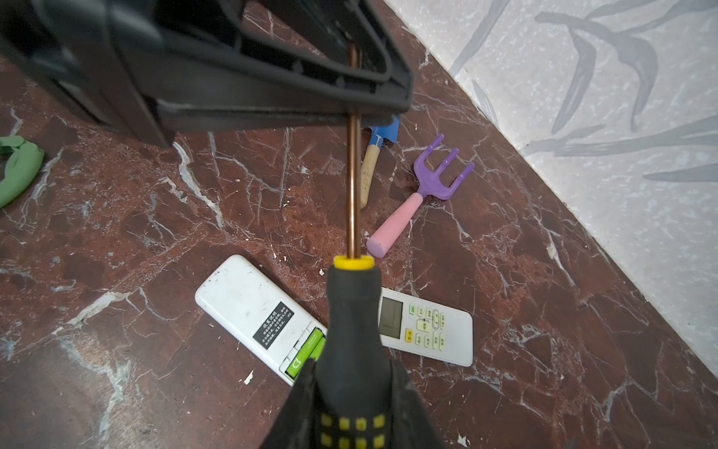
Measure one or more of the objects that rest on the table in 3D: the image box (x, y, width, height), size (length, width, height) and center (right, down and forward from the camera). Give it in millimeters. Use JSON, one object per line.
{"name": "purple and pink toy fork", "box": [366, 134, 108, 124], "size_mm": [200, 67, 25], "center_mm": [75, -30, 341]}

